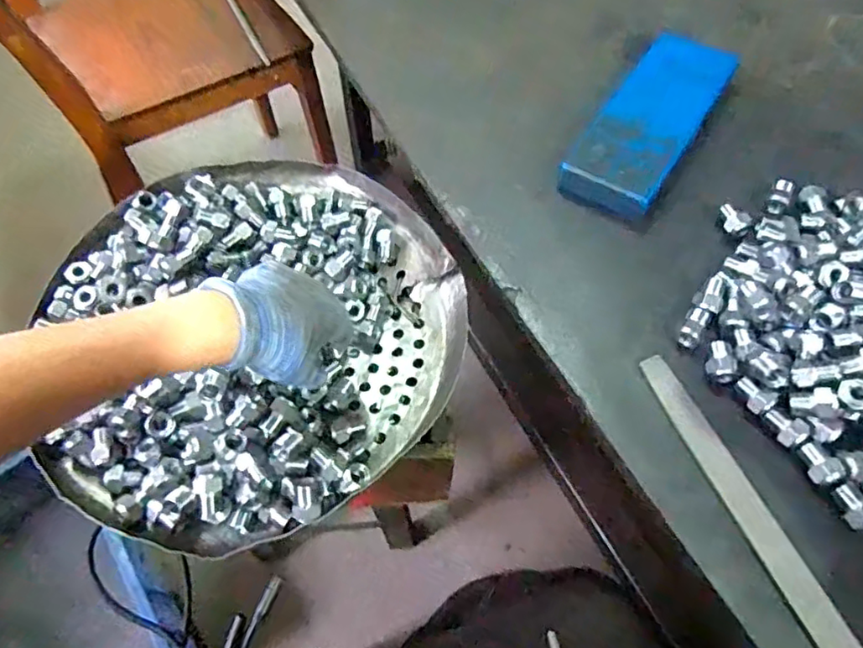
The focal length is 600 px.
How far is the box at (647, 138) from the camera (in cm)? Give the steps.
Endpoints: (696, 41), (591, 206)
True span ≈ 19.5 cm
Apparent span = sqrt((696 - 591)^2 + (206 - 41)^2) = 196 px
Distance = focal length * true span / apparent span = 600 * 19.5 / 196 = 59.7 cm
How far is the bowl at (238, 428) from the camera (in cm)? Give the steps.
Endpoints: (29, 323), (468, 323)
True span ≈ 39.4 cm
Apparent span = 468 - 29 = 439 px
Distance = focal length * true span / apparent span = 600 * 39.4 / 439 = 53.8 cm
